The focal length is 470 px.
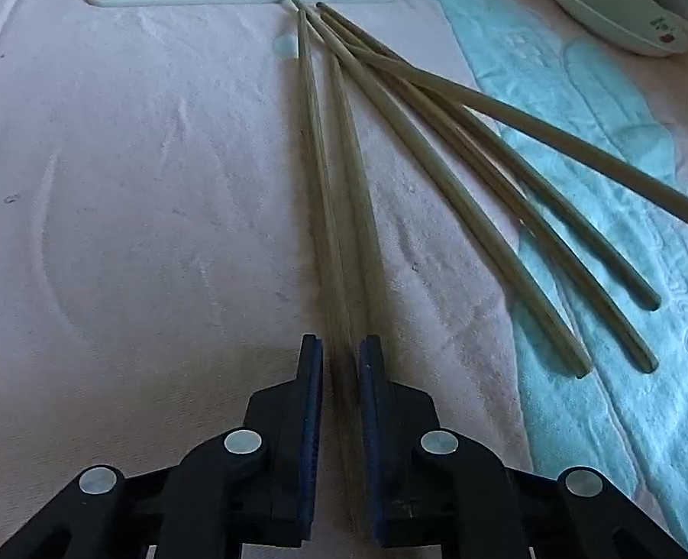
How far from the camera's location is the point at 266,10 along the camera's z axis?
0.222 meters

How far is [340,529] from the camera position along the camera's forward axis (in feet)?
0.357

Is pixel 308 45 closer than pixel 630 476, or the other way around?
pixel 630 476

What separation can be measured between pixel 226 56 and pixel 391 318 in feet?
0.459

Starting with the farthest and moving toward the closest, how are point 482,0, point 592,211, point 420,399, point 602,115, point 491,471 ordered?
point 482,0, point 602,115, point 592,211, point 420,399, point 491,471

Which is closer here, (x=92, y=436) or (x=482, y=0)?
(x=92, y=436)

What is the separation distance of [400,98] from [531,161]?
2.75 inches

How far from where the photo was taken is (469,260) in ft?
0.541

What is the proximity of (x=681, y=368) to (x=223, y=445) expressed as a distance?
0.190 metres

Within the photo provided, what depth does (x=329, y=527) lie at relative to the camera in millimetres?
109

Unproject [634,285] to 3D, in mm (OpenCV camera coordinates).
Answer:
(128, 6, 179)

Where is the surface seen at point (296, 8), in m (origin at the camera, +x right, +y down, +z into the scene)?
(-0.026, -0.150, 0.229)

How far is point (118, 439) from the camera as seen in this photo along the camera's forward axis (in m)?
0.106

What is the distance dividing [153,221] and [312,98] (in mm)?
88

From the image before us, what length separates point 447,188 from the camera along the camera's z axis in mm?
178

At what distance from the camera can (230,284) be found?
0.137 metres

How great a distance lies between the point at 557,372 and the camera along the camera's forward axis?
0.150 metres

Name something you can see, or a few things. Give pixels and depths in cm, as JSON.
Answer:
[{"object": "pink towel", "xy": [31, 196], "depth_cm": 13.1}]
